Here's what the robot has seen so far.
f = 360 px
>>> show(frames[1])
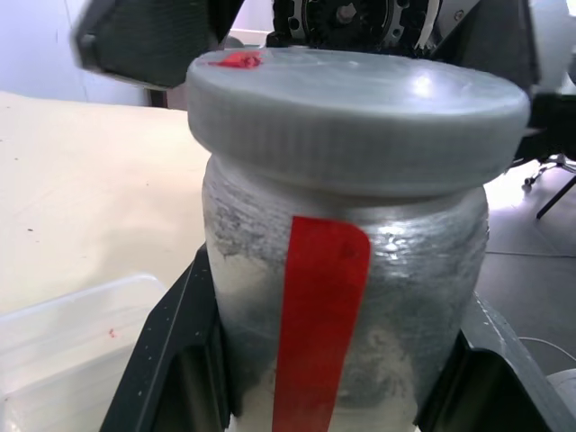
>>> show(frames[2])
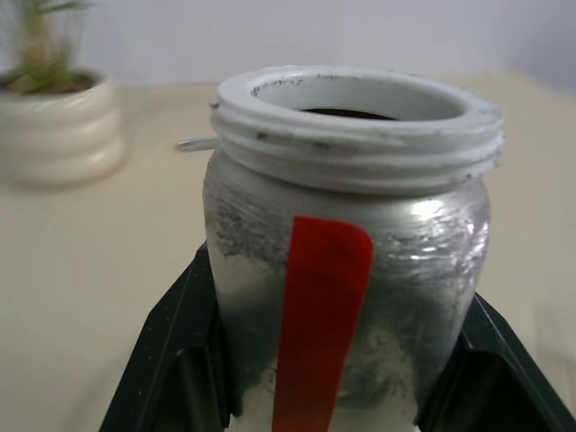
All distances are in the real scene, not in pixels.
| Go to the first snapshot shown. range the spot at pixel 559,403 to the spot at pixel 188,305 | 6 centimetres |
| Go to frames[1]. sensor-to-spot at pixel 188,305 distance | 6 centimetres |
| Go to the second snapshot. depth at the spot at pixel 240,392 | 7 centimetres |
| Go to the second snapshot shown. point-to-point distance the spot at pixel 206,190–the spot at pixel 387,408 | 5 centimetres |
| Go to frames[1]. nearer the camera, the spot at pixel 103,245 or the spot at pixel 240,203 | the spot at pixel 240,203 |
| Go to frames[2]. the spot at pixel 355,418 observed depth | 6 centimetres |
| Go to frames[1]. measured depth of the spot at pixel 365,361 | 6 centimetres |
